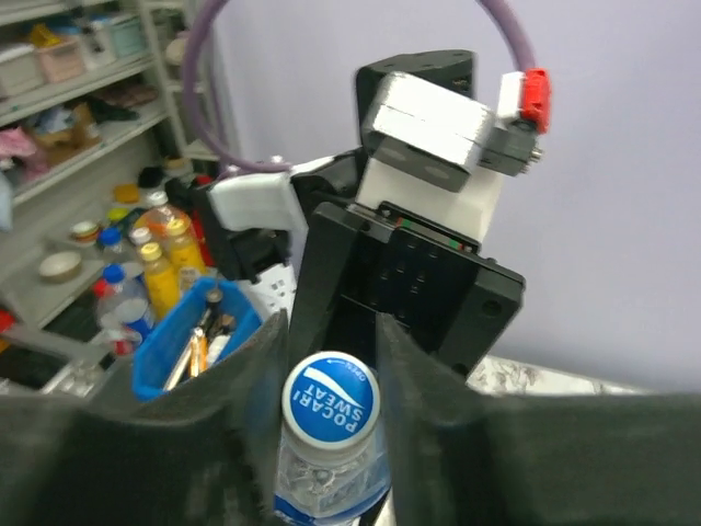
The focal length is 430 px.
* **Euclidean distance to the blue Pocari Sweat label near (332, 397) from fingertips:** 32 mm
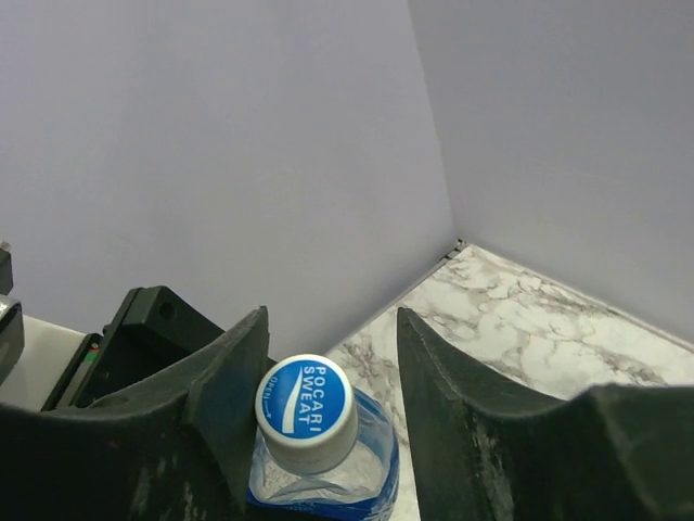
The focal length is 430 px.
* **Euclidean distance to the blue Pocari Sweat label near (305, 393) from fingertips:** 32 mm
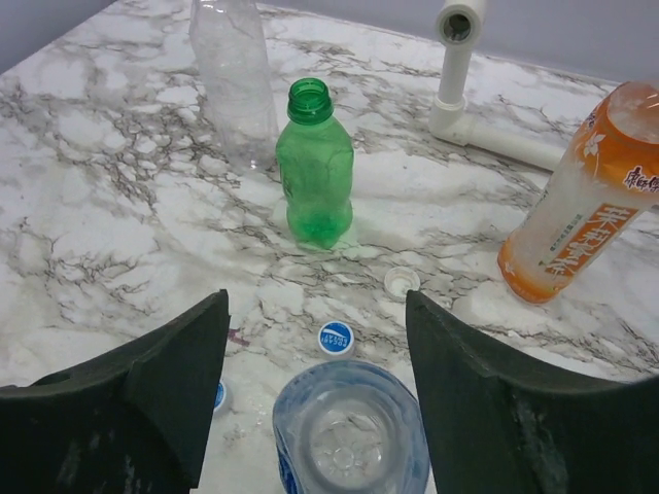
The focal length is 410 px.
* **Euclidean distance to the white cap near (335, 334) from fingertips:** 180 mm
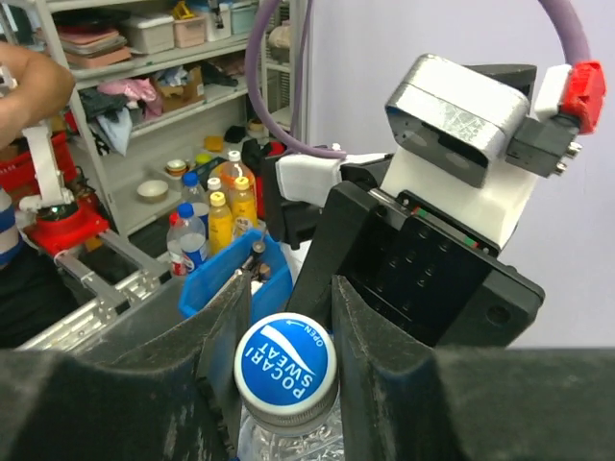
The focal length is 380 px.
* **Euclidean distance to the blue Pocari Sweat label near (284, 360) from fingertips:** 47 mm
